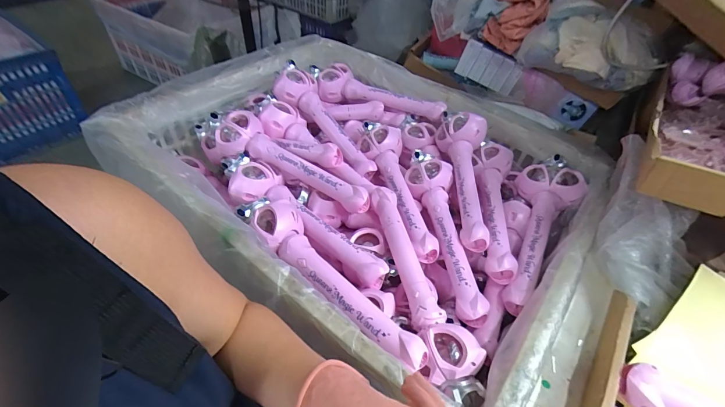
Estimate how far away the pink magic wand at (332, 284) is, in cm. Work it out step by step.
Edges: (255, 202), (422, 368)
True size ≈ 33.9 cm
Size in pixels = √((422 − 255)² + (368 − 202)²) = 235 px
Focal length ≈ 340 px
Depth = focal length × true size / size in pixels = 340 × 33.9 / 235 = 49.0 cm
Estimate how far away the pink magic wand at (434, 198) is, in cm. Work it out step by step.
Edges: (419, 150), (484, 321)
True size ≈ 33.3 cm
Size in pixels = √((484 − 419)² + (321 − 150)²) = 183 px
Depth = focal length × true size / size in pixels = 340 × 33.3 / 183 = 61.9 cm
